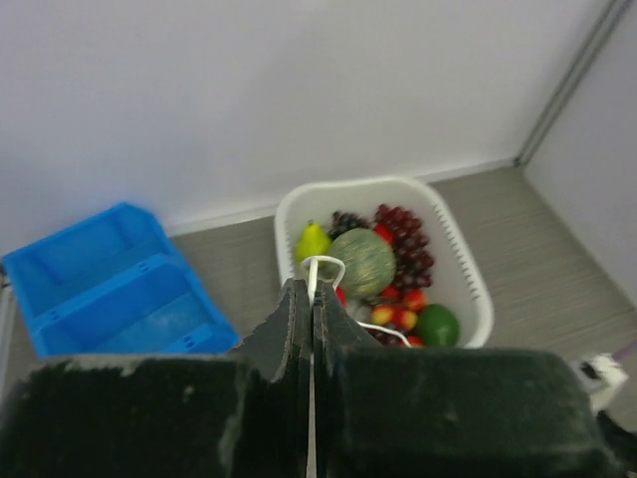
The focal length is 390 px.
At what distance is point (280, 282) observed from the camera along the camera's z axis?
732 mm

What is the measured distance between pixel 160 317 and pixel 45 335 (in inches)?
6.79

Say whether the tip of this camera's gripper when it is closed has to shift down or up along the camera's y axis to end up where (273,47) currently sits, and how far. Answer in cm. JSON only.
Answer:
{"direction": "up", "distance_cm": 30.9}

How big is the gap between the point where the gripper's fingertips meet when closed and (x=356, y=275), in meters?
0.48

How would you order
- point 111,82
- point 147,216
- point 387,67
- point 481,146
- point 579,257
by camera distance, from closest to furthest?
1. point 111,82
2. point 387,67
3. point 147,216
4. point 579,257
5. point 481,146

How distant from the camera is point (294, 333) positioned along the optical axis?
0.09 m

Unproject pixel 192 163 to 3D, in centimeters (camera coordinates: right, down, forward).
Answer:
(-23.0, -14.0, 70.7)

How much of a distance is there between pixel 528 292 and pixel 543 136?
402 millimetres

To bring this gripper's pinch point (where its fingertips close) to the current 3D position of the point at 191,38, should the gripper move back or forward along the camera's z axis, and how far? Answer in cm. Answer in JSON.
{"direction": "forward", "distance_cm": 38.9}

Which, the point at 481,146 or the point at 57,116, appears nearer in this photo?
the point at 57,116

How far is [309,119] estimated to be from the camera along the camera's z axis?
70.8cm

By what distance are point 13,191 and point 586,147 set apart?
1.09 metres

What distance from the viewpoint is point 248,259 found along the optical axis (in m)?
0.76

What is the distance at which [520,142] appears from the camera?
95.1 centimetres

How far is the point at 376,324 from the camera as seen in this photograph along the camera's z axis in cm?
61.8

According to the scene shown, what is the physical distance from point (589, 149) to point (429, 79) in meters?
0.39

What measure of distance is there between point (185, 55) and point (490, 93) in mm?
589

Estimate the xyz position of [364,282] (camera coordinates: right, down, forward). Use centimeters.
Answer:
(7.2, 6.6, 62.8)

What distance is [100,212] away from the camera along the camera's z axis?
0.68 metres

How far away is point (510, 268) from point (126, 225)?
2.428 ft

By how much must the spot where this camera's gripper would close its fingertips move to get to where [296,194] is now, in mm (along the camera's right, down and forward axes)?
(-37, -97, 519)

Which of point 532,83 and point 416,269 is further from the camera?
point 532,83

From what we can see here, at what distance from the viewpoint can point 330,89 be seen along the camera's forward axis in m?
0.67

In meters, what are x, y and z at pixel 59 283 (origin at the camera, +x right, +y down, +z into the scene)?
(-0.465, 0.075, 0.691)

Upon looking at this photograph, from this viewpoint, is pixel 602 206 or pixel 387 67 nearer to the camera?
pixel 387 67

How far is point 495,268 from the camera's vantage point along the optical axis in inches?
30.44

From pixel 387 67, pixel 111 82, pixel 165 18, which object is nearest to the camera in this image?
pixel 165 18
